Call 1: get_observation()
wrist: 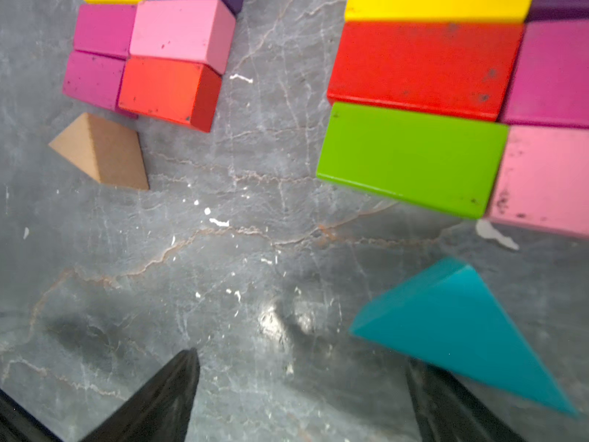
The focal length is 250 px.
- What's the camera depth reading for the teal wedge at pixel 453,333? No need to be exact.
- 7 cm.
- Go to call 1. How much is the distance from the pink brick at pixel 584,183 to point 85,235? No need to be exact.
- 27 cm.
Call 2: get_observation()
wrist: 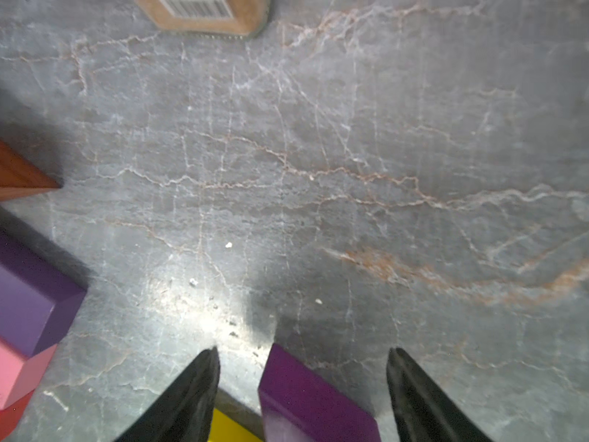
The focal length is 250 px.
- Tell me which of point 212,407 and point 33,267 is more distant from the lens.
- Point 33,267.
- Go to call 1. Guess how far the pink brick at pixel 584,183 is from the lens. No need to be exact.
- 7 cm.
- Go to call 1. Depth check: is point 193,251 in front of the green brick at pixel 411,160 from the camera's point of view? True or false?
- False.
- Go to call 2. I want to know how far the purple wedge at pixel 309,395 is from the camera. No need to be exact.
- 10 cm.
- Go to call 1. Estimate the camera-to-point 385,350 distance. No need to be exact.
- 10 cm.
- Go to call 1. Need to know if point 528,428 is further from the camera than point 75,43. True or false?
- False.
